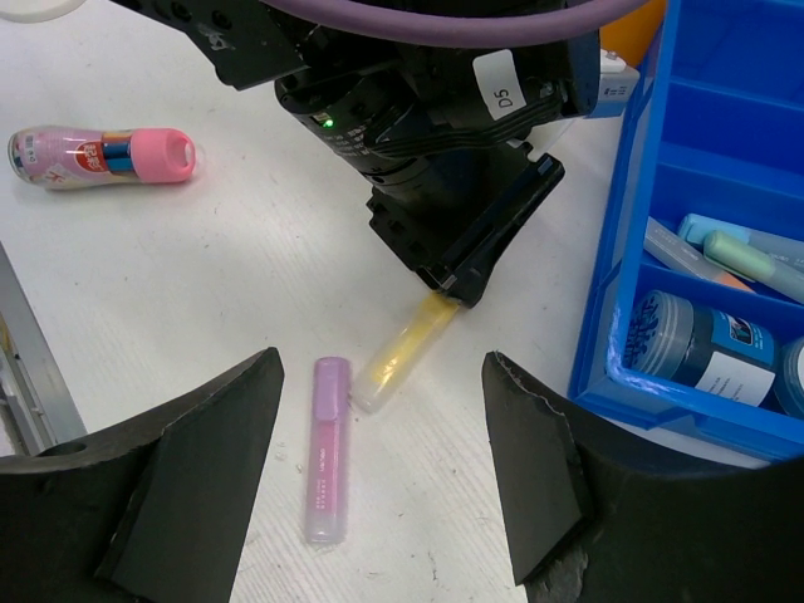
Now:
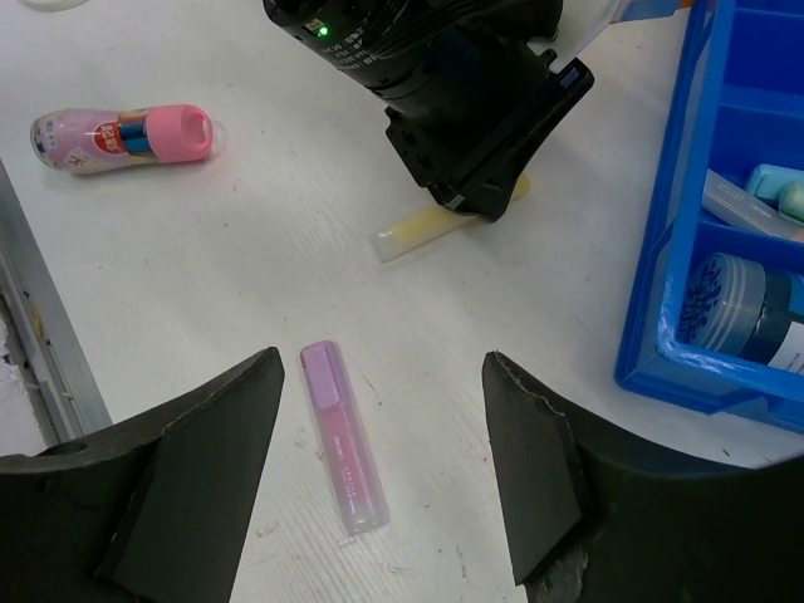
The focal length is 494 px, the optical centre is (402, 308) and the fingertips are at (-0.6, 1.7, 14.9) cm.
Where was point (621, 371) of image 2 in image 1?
[573, 391]
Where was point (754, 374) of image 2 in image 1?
[684, 396]
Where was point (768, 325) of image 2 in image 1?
[695, 354]
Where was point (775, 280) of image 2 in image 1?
[701, 315]
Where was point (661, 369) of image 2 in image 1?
[608, 391]
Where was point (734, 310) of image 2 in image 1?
[668, 341]
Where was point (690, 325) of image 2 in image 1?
[632, 352]
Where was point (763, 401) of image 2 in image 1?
[690, 418]
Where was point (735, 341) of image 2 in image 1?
[669, 367]
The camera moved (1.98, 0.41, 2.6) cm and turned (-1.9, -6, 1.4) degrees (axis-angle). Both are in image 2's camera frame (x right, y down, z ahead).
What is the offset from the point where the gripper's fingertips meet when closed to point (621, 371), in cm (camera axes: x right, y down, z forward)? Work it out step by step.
Same point in image 1: (573, 391)
Lens distortion: small
With the camera's turn undone = (573, 391) rotated by (1.9, 6, -1.4) degrees = (634, 372)
Disparity in x = 634 - 621 = 13 px
Pixels from centre = 634 - 402 = 232 px
Depth = (focal length * move right - pixels from centre * move ahead) / disparity = (494 * 1.98 - 232 * 2.6) / 13 = (978.12 - 603.2) / 13 = 374.92 / 13 = 28.8 cm
Right of the camera = (x - centre x) * depth / focal length = (621 - 402) * 28.8 / 494 = 12.8 cm
Down from the camera = (y - centre y) * depth / focal length = (371 - 308) * 28.8 / 494 = 3.7 cm
From the fingertips = (right, down, depth) - fingertips = (12.8, 3.7, 28.8) - (-0.6, 1.7, 14.9) = (13.4, 2.0, 13.9) cm
Between the fingers? no
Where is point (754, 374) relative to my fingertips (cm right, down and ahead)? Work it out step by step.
Same point in image 1: (684, 396)
Lens distortion: small
With the camera's turn undone = (684, 396) rotated by (1.9, 6, -1.4) degrees = (758, 377)
Disparity in x = 758 - 754 = 4 px, too small to triangulate
Estimated depth ~ 21.0 cm
Right of the camera ~ 15.2 cm
Down from the camera ~ 2.9 cm
From the fingertips = (right, down, depth) - fingertips = (15.2, 2.9, 21.0) - (-0.6, 1.7, 14.9) = (15.8, 1.2, 6.1) cm
Between the fingers? no
